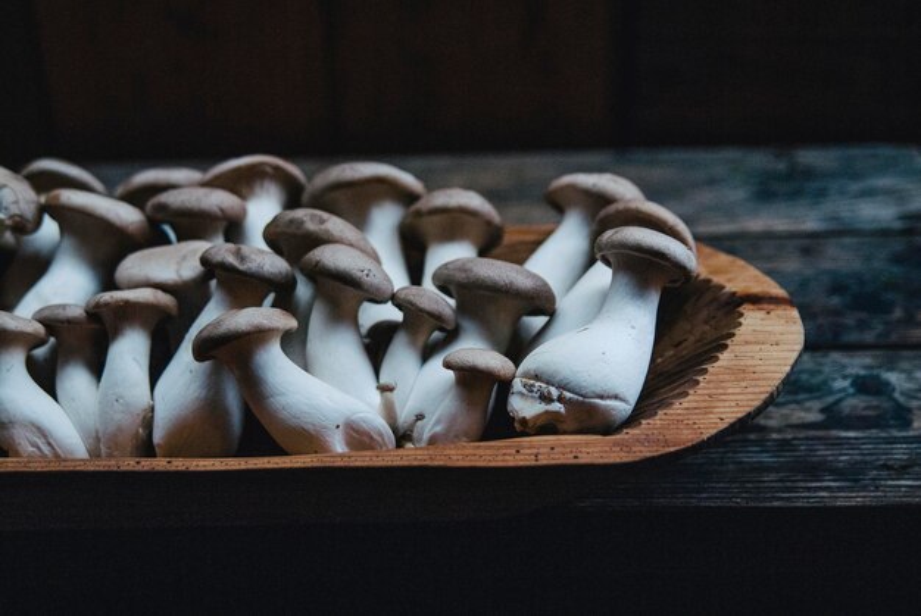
What depth would a depth sensor at the camera report for the point at (458, 235)?
(A) 0.458m (B) 0.199m (C) 0.693m (D) 0.302m

(C)

What depth would a depth sensor at the camera report for the mushroom cap located at (496, 283)?
(A) 0.370m (B) 0.610m

(B)

What depth would a depth sensor at the camera report for the king oyster mushroom located at (211, 384)?
(A) 0.883m (B) 0.601m

(B)

What depth would a depth sensor at the camera report for the point at (361, 202)?
(A) 1.249m (B) 0.700m

(B)

What depth would a depth sensor at the camera report for the point at (808, 497)?
(A) 0.631m (B) 0.184m (C) 1.168m (D) 0.341m

(A)

What depth would a depth sensor at the camera report for the point at (865, 356)?
(A) 1.099m (B) 0.739m

(B)

